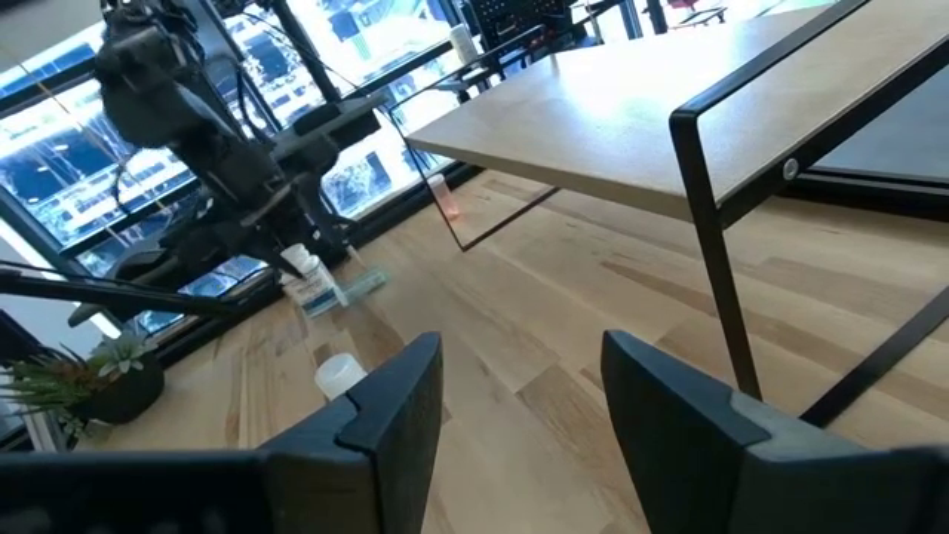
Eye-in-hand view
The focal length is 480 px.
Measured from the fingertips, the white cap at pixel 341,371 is 27 centimeters away.
